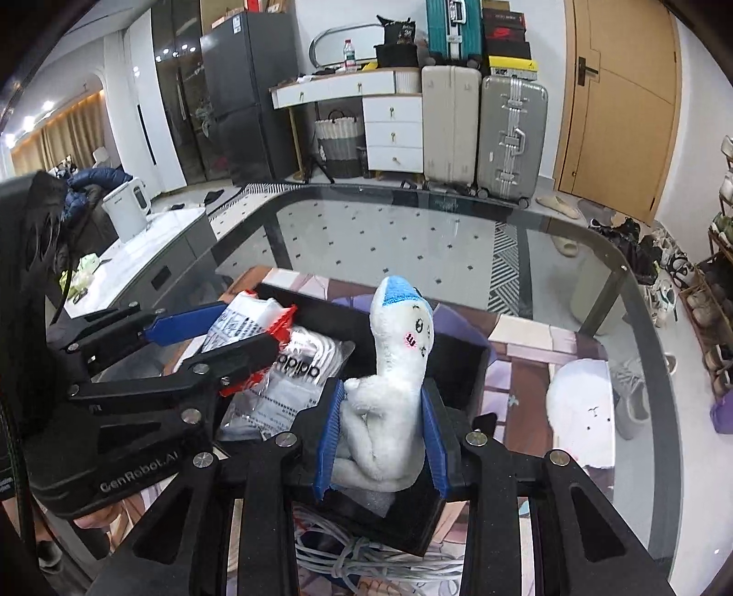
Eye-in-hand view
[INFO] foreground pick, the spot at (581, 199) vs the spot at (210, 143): The spot at (581, 199)
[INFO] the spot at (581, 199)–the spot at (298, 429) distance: 2.2 m
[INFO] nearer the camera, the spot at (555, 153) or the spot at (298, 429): The spot at (298, 429)
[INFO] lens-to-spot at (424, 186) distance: 1.5 m
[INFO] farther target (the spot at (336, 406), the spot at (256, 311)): The spot at (256, 311)
